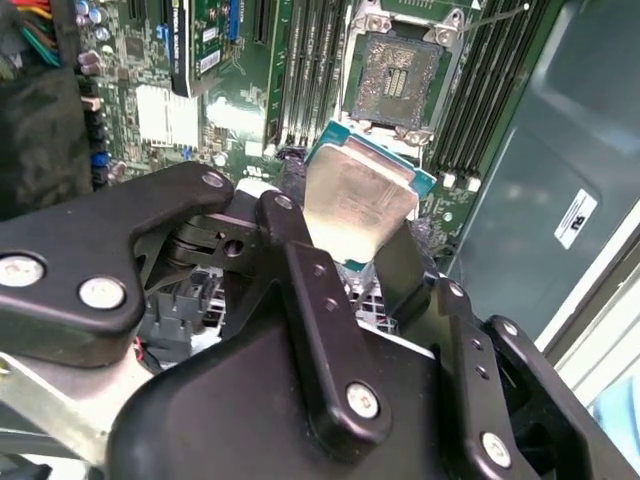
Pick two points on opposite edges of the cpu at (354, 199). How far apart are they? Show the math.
Physical size ≈ 4.1 cm
Endpoints: (306, 169), (397, 226)
Size in pixels = sqrt((397 - 306)^2 + (226 - 169)^2) = 107 px
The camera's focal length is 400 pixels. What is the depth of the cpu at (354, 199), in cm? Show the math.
Distance from the camera = focal length * physical size / size in pixels = 400 * 4.1 / 107 = 15.3 cm
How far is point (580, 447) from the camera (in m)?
0.081
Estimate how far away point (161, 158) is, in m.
0.319
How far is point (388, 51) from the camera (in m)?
0.264
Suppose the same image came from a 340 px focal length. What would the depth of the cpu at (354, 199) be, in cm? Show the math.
Distance from the camera = focal length * physical size / size in pixels = 340 * 4.1 / 107 = 13.0 cm
